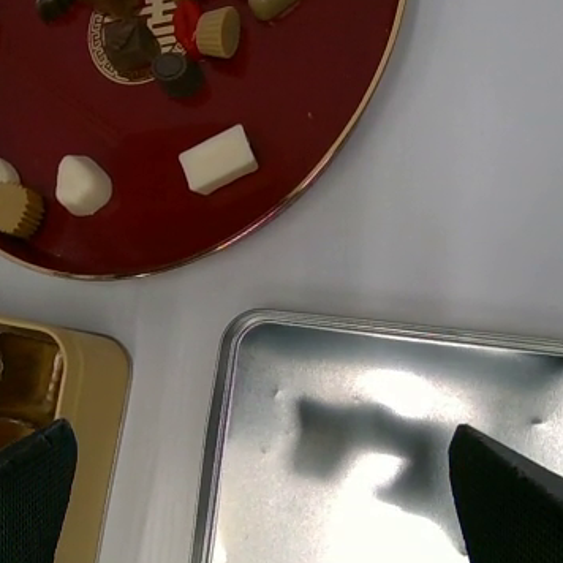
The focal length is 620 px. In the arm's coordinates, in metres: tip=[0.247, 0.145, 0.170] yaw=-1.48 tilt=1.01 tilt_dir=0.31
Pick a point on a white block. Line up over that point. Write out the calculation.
White block: at (214, 163)
Where the gripper would land: (372, 433)
Gap right in the picture ≈ -0.073 m
Gap up in the picture ≈ 0.134 m
Picture right, in the arm's axes = (cos(yaw), sin(yaw)) = (cos(-1.48), sin(-1.48)) = (0.091, -0.996)
Picture up, in the arm's axes = (-sin(yaw), cos(yaw)) = (0.996, 0.091)
Move = gap right · picture right + gap up · picture up = -0.073 · (0.091, -0.996) + 0.134 · (0.996, 0.091) = (0.127, 0.085) m
New position = tip + move = (0.247, 0.145) + (0.127, 0.085) = (0.374, 0.230) m
Distance to move = √(0.127² + 0.085²) = 0.153 m
Lined up already (within 0.02 m)? 0.153 ≥ 0.02, so no
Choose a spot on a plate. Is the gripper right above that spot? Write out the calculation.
Plate: at (35, 97)
Where the gripper would land: (372, 433)
Gap right in the picture ≈ -0.198 m
Gap up in the picture ≈ 0.199 m
Picture right, in the arm's axes = (cos(yaw), sin(yaw)) = (cos(-1.48), sin(-1.48)) = (0.091, -0.996)
Picture up, in the arm's axes = (-sin(yaw), cos(yaw)) = (0.996, 0.091)
Move = gap right · picture right + gap up · picture up = -0.198 · (0.091, -0.996) + 0.199 · (0.996, 0.091) = (0.180, 0.215) m
New position = tip + move = (0.247, 0.145) + (0.180, 0.215) = (0.427, 0.360) m
Distance to move = √(0.180² + 0.215²) = 0.280 m
Lined up (within 0.02 m)? 0.280 ≥ 0.02, so no
